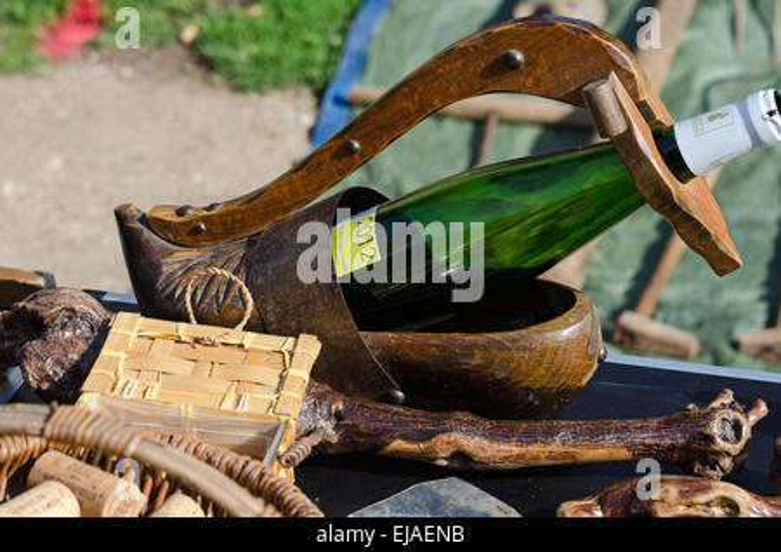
the woven wicker basket at (x=205, y=381) width across (metres)	0.119
length estimate for the wooden clog wine holder at (x=398, y=111) (metres)	0.334
the woven wicker basket at (x=205, y=381) depth (metres)	0.800
length of the dried wooden root at (x=530, y=440) (metres)	0.259
the curved wooden handle at (x=417, y=99) tip-to-tip length (metres)	0.285
